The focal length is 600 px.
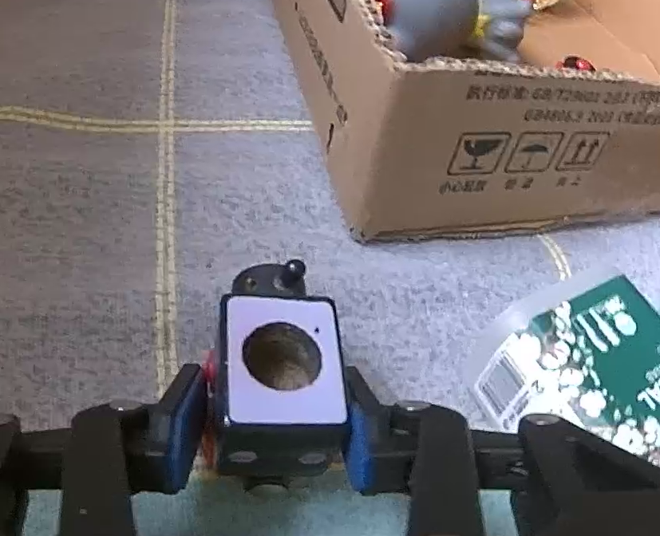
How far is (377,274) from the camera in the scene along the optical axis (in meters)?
0.209

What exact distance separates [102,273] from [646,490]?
168 millimetres

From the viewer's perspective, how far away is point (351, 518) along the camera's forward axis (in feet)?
0.502

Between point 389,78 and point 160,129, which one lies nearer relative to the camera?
point 389,78

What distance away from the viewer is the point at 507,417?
0.161m

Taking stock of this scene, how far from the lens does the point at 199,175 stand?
225mm

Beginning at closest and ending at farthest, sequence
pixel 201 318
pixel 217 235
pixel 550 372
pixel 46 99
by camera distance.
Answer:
1. pixel 550 372
2. pixel 201 318
3. pixel 217 235
4. pixel 46 99

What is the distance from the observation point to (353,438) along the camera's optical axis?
0.115 meters

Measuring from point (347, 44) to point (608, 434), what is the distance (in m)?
0.147

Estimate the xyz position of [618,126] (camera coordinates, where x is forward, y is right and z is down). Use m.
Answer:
(0.200, 0.109, -0.051)

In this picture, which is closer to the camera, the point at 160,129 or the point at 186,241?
the point at 186,241

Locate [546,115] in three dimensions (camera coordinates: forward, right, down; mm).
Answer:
(187, 74, -50)

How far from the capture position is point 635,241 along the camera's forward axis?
0.817 feet

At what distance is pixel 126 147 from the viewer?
0.226m

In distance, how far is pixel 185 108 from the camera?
249 mm

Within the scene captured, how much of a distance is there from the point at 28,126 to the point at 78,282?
87mm

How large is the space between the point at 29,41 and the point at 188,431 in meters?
0.246

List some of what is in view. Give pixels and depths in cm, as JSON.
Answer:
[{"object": "grey blanket", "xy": [56, 198], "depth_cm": 20.1}, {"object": "small toy train", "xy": [282, 388], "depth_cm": 12.9}]
